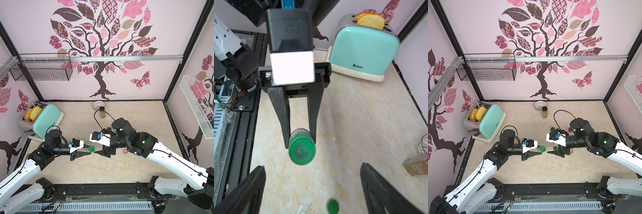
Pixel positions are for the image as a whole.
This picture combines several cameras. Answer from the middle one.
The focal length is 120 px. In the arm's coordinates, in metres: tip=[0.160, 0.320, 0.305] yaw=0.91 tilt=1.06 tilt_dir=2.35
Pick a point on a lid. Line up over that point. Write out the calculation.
Lid: at (301, 148)
Where the gripper would land: (289, 182)
Offset right in the image: about -0.004 m
Offset up in the image: about 0.026 m
Image right, in the arm's axes = (cos(yaw), sin(yaw)) = (cos(0.91), sin(0.91)) = (0.614, 0.790)
Image up, in the arm's axes = (-sin(yaw), cos(yaw)) = (-0.790, 0.614)
Move = offset right * image right + offset up * image up = -0.004 * (0.614, 0.790) + 0.026 * (-0.790, 0.614) = (-0.023, 0.013) m
New position = tip + move = (0.160, 0.320) + (-0.023, 0.013) = (0.137, 0.333) m
Distance to move = sqrt((-0.023)^2 + 0.013^2) = 0.026 m
Lined up to begin with (within 0.02 m)? 0.026 >= 0.02, so no
